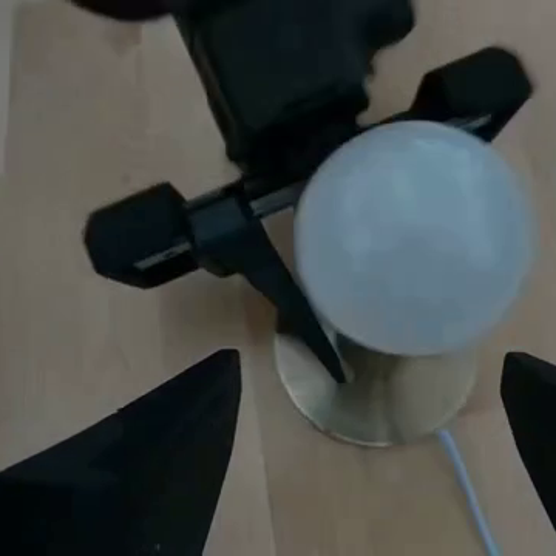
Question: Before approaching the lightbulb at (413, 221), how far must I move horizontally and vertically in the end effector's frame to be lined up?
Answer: To line the gripper up with the lightbulb at (413, 221) in its own frame, it should move 1.2 centimeters to the right and 2.5 centimeters up.

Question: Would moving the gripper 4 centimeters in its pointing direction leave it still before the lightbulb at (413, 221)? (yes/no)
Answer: No

